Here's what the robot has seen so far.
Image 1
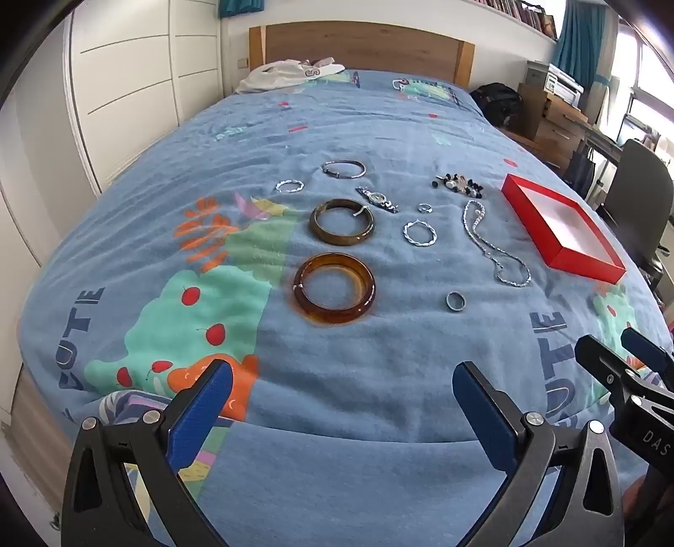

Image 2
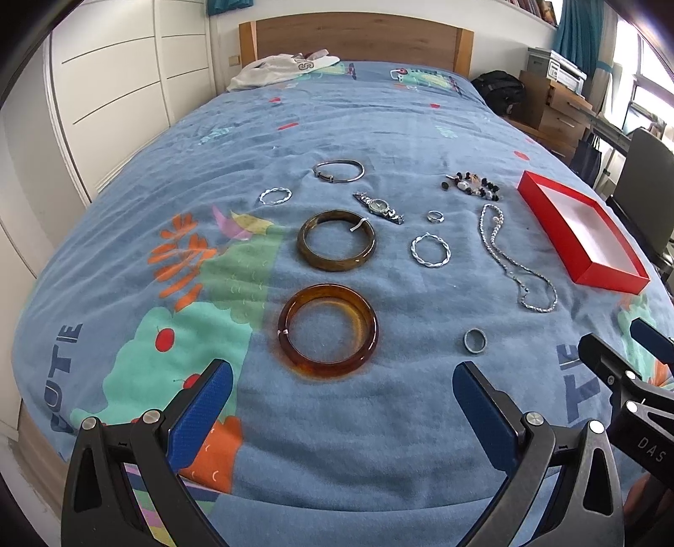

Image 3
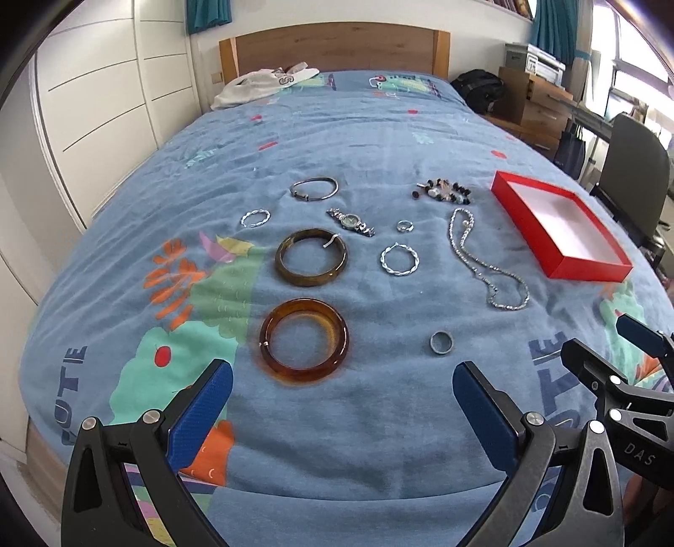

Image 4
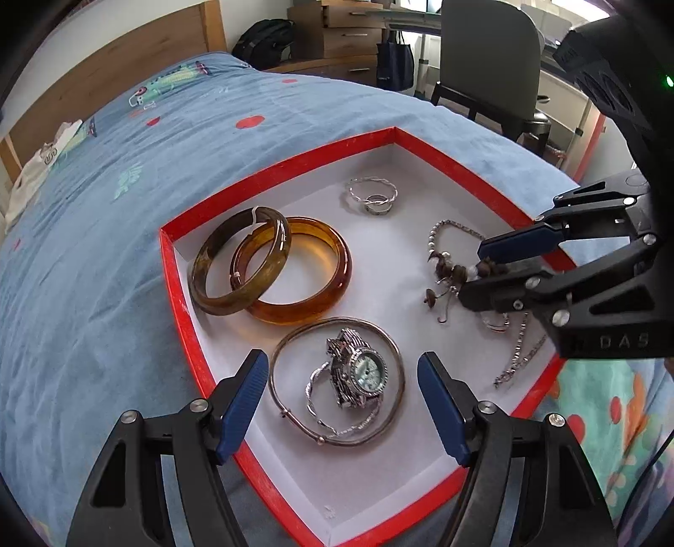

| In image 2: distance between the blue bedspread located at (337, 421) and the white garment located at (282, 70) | 151.7 centimeters. |
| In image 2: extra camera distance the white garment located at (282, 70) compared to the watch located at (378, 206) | 70.0 centimeters. |
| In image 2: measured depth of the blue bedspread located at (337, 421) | 15.3 centimeters. |
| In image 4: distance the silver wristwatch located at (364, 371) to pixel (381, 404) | 2.0 centimeters. |
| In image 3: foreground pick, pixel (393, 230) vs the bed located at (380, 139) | Pixel (393, 230). |
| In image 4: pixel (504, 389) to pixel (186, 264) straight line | 21.7 centimeters. |
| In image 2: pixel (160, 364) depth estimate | 17.4 centimeters. |
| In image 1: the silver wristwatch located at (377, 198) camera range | 33.6 centimeters. |
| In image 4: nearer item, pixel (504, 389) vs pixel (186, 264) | Pixel (504, 389). |
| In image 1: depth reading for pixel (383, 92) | 100.5 centimeters. |
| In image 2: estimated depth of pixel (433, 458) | 13.3 centimeters. |
